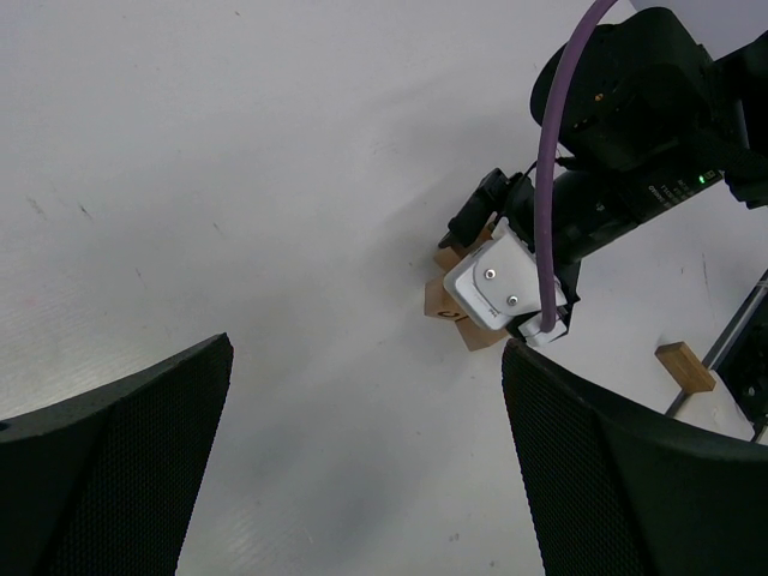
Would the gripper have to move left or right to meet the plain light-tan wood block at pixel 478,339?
right

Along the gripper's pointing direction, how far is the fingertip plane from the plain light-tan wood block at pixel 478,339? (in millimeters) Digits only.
144

